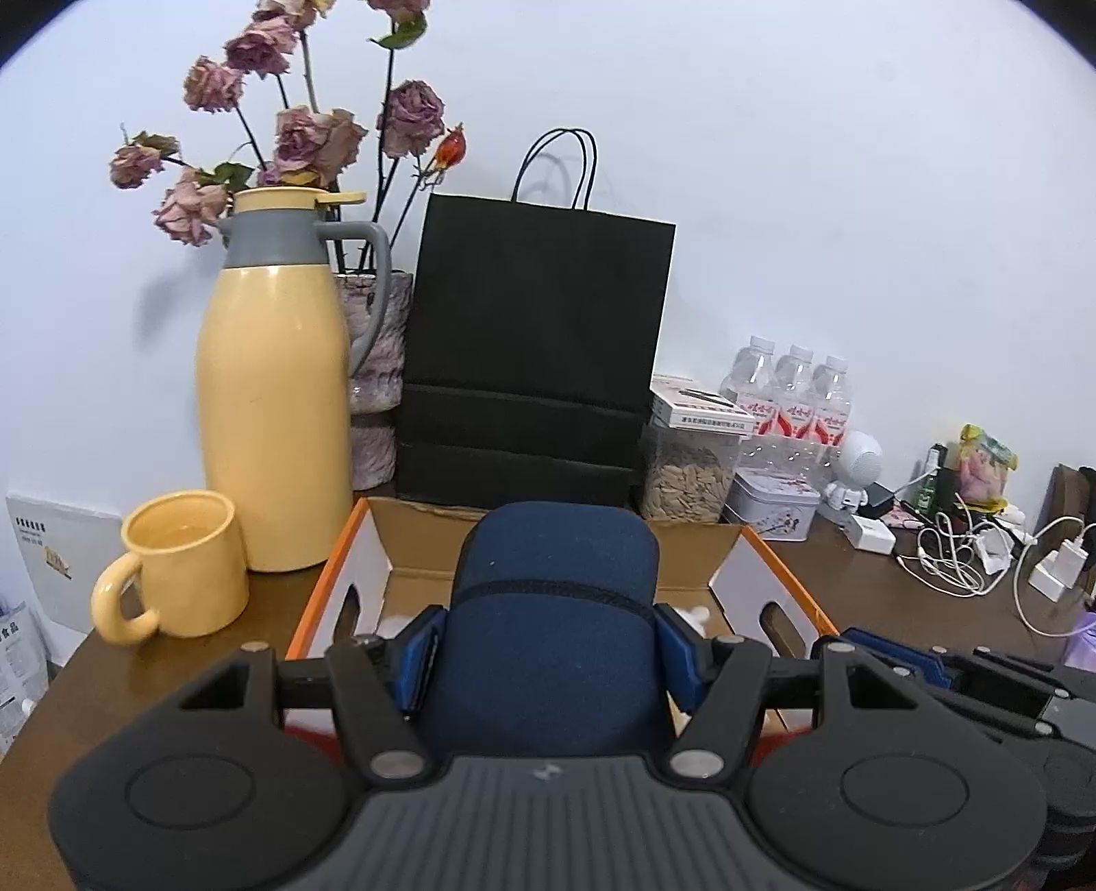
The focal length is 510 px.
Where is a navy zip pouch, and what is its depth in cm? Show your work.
Pixel: (555, 616)
Opposite edges: (444, 629), (654, 629)
Apparent size = 654 - 444 = 210 px
Actual size ≈ 5.5 cm
Depth = focal length · actual size / apparent size = 510 · 5.5 / 210 = 13.4 cm
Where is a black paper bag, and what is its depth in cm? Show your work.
Pixel: (535, 356)
Opposite edges: (405, 343), (650, 375)
Apparent size = √((650 - 405)² + (375 - 343)²) = 247 px
Actual size ≈ 25.4 cm
Depth = focal length · actual size / apparent size = 510 · 25.4 / 247 = 52.4 cm
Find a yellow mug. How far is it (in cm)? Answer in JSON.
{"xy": [181, 569], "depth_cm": 27.8}
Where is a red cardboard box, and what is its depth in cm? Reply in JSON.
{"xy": [341, 582], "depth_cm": 30.4}
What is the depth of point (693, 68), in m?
0.451
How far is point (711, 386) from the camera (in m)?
0.640
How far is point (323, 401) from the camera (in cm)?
37.3
